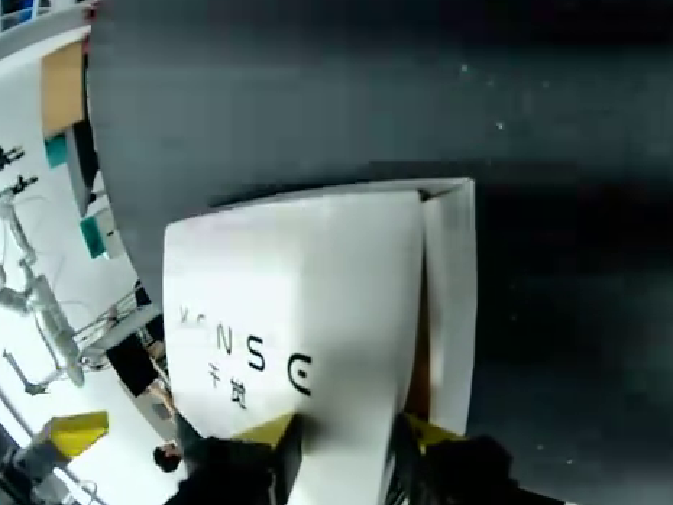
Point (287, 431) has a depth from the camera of 9 centimetres.
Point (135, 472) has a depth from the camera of 215 centimetres.
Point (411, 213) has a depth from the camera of 9 centimetres.
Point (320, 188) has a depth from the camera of 14 centimetres.
